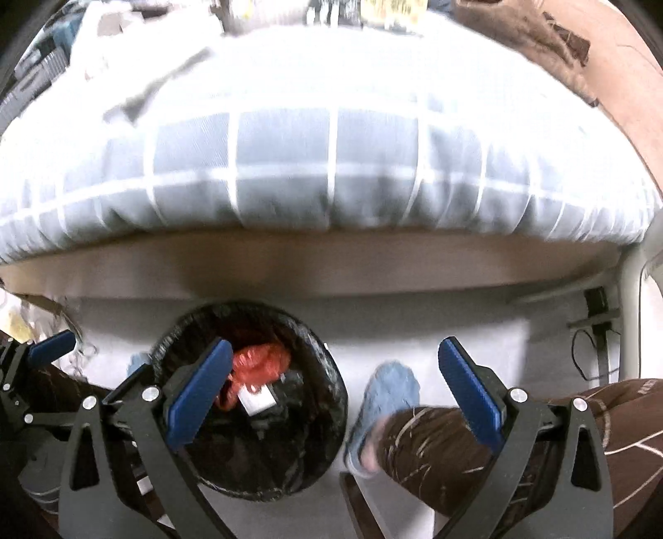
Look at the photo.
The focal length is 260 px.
From the camera's viewpoint, the closer of the red bag seen at (261, 363) and the bin seen at (327, 382) is the bin.
In this image, the depth of the light blue checked cover seen at (290, 174) is roughly eleven centimetres.
Of the surface at (489, 373) and the surface at (175, 181), the one with the larger depth is the surface at (175, 181).
Between the surface at (387, 320) and the surface at (527, 233), the lens is nearest to the surface at (527, 233).
